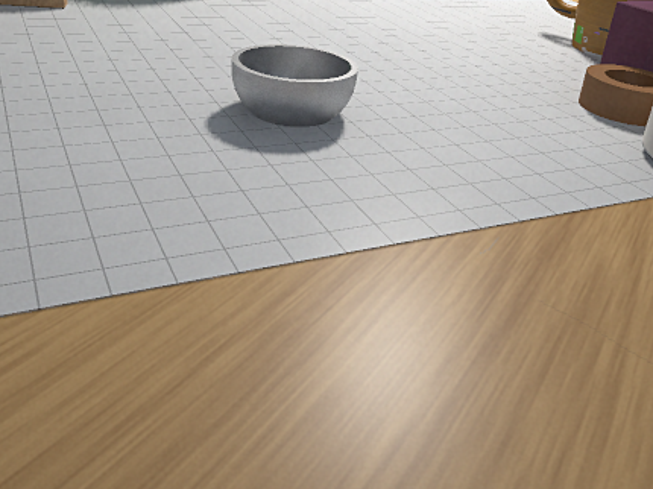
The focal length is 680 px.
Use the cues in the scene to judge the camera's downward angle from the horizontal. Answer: ~31°
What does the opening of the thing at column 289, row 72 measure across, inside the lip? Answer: ~53 mm
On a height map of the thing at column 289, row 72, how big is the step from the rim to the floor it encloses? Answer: ~19 mm
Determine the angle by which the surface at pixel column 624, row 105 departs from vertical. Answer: ~0°
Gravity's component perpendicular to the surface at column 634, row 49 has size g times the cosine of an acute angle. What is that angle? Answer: ~90°
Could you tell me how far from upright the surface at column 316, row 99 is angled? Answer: ~9°
